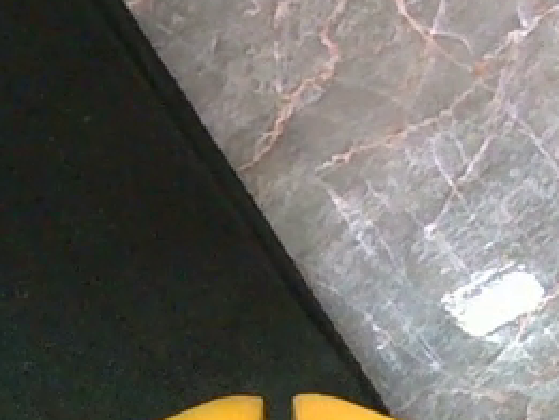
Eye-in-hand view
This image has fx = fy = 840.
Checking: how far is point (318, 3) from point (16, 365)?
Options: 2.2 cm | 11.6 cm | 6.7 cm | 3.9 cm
6.7 cm
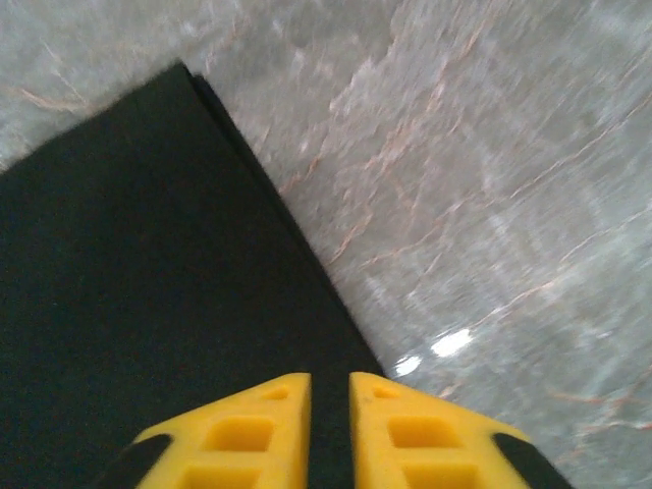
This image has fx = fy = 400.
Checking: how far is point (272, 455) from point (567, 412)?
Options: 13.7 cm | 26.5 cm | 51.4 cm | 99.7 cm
13.7 cm
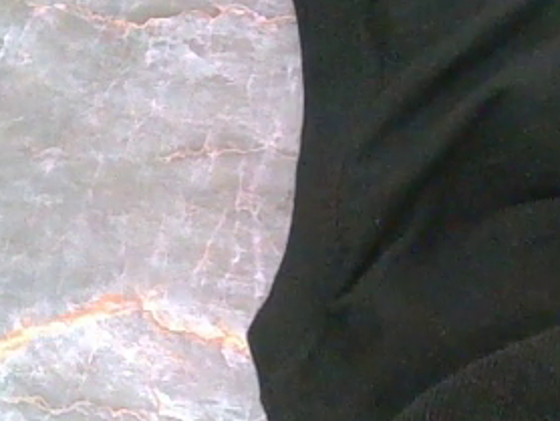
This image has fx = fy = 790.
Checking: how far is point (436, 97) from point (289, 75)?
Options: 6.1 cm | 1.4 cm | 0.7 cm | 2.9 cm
6.1 cm
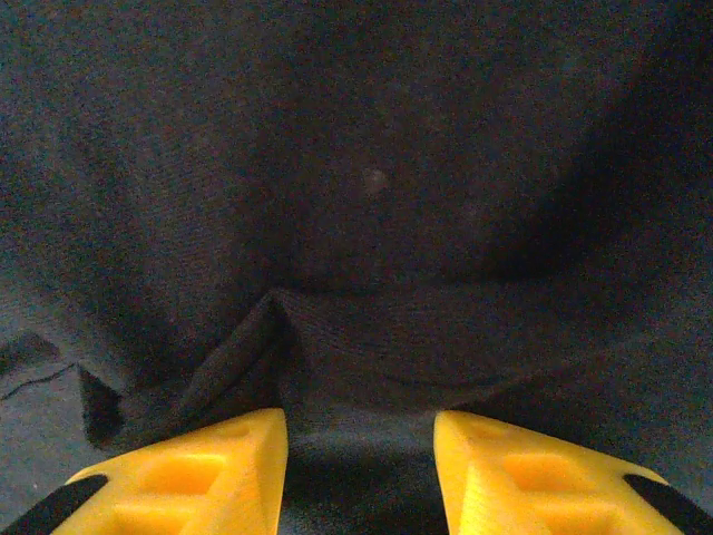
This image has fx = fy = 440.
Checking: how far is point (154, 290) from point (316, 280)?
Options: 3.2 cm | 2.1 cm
3.2 cm
